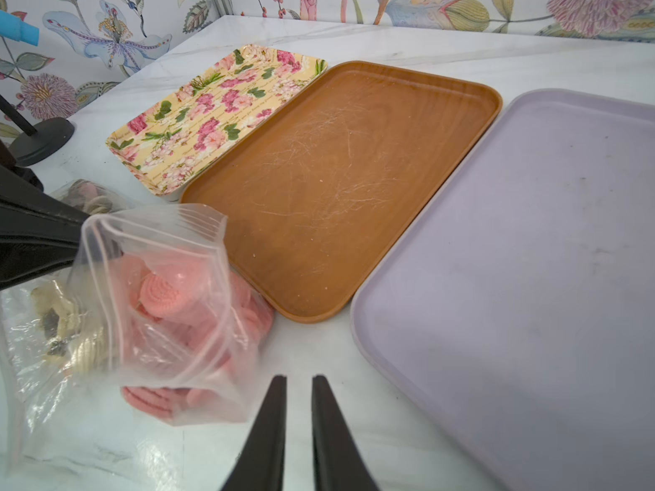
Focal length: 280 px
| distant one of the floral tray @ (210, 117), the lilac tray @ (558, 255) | The floral tray. |
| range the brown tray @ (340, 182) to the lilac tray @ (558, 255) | 17.6cm. |
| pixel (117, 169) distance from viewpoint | 36.8cm. |
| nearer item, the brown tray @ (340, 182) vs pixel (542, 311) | Pixel (542, 311). |
